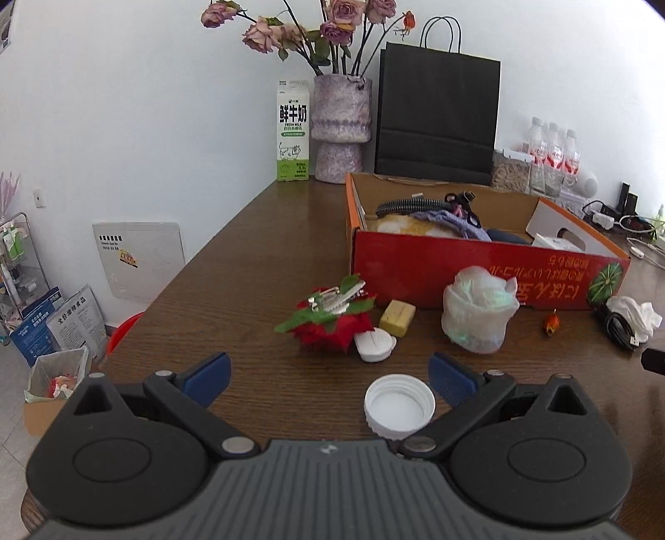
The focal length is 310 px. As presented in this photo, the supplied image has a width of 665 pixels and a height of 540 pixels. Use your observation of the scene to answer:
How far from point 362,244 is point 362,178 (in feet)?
0.748

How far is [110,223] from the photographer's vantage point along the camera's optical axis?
89.4 cm

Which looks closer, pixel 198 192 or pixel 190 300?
pixel 190 300

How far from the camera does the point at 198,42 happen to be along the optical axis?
0.595m

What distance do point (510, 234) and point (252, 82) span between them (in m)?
0.681

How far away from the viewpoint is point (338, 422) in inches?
6.71

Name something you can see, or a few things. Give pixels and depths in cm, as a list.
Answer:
- bagged wad (478, 309): 19.4 cm
- small white lid (374, 344): 21.2 cm
- orange dried bud (552, 323): 23.1 cm
- white bottle cap (399, 405): 16.6 cm
- yellow block (397, 317): 23.9 cm
- milk carton (293, 131): 62.3 cm

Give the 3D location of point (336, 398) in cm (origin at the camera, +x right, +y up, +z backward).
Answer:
(0.4, -7.7, -18.6)

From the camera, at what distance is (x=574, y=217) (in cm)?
33.8

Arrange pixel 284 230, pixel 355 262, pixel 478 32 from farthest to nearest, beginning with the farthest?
pixel 478 32 → pixel 284 230 → pixel 355 262

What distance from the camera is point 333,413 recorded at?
0.176 meters

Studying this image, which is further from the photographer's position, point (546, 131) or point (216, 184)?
point (216, 184)

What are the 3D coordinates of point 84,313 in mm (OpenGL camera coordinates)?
(-1057, -154, -1028)

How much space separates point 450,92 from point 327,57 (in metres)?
0.266

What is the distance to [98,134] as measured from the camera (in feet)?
2.412

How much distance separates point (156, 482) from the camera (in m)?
0.042

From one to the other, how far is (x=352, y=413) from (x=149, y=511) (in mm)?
155

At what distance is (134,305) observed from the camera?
3.526ft
